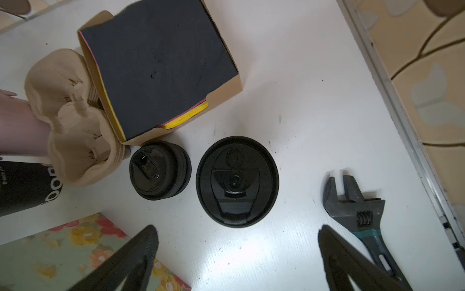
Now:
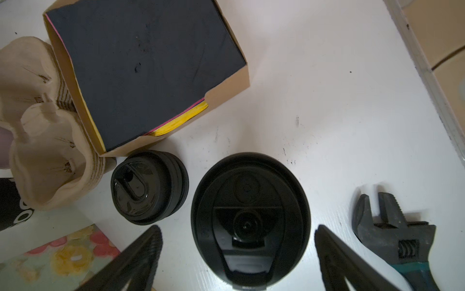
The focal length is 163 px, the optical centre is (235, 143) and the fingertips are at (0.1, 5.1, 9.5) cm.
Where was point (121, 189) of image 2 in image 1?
[137, 171]
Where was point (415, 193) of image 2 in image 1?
[372, 176]
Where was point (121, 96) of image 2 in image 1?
[139, 96]
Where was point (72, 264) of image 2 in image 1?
[85, 239]
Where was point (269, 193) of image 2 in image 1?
[249, 161]
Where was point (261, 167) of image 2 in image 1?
[244, 144]
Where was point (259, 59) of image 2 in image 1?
[249, 68]
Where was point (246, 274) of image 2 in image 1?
[234, 214]
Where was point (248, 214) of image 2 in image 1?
[235, 175]
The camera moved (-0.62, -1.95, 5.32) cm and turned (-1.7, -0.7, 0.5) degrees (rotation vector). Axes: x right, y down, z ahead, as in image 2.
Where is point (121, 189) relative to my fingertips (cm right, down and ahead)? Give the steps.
In image 1: (137, 171)
Lens distortion: small
With the camera's turn undone = (137, 171) rotated by (1.7, 0.7, -0.5) degrees = (140, 167)
Parallax in y = 167 - 189 = -22 px
Pixels from centre = 167 - 143 = 24 px
Depth = (focal length * move down - pixels from centre * move ahead) / parallax = (163 * (-1.95) - 24 * 5.32) / (-22) = (-317.85 - 127.68) / (-22) = -445.53 / (-22) = 20.3 cm
Right of the camera ~ -14.3 cm
Down from the camera ~ 5.5 cm
From the fingertips = (right, down, depth) - fingertips = (-14.3, 5.5, 20.3) - (0.1, 5.1, 9.5) = (-14.4, 0.4, 10.8) cm
Between the fingers? no
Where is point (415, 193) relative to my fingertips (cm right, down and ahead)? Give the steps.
In image 1: (372, 176)
Lens distortion: small
With the camera's turn undone = (372, 176) rotated by (1.7, 0.7, -0.5) degrees = (375, 170)
Parallax in x = 375 - 415 = -40 px
Pixels from centre = 375 - 235 = 140 px
Depth = (focal length * move right - pixels from centre * move ahead) / parallax = (163 * (-0.62) - 140 * 5.32) / (-40) = (-101.06 - 744.8) / (-40) = -845.86 / (-40) = 21.1 cm
Right of the camera ~ 23.3 cm
Down from the camera ~ 6.1 cm
From the fingertips = (right, down, depth) - fingertips = (23.3, 6.1, 21.1) - (0.1, 5.1, 9.5) = (23.2, 1.0, 11.6) cm
Between the fingers? no
